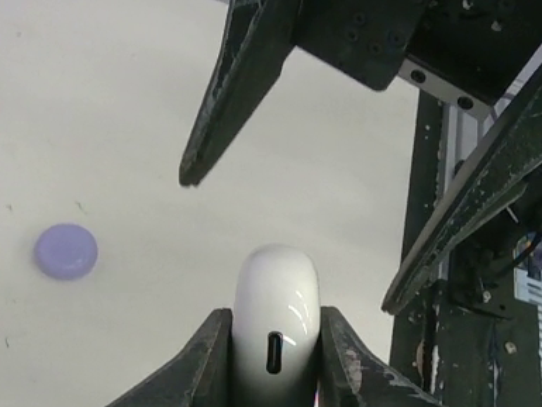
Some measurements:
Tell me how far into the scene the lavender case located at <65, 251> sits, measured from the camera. 17.9 in
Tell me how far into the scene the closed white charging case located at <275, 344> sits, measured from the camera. 4.5 in
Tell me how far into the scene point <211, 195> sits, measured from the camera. 21.5 in
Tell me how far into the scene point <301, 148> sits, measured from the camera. 24.2 in
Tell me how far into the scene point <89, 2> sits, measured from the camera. 26.3 in
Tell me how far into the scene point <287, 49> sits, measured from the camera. 8.0 in
